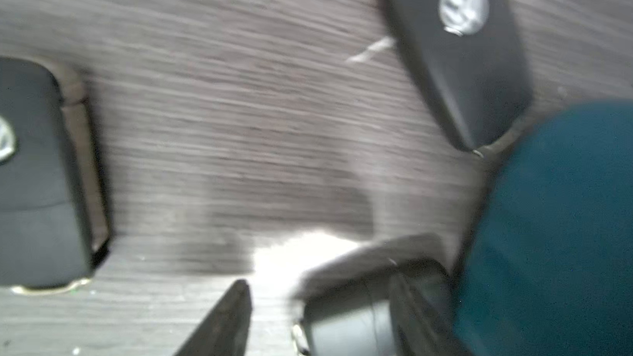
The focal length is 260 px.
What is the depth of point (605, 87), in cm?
11.1
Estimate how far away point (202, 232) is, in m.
0.10
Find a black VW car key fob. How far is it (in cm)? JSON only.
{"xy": [24, 223], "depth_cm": 7.1}
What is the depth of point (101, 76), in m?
0.08
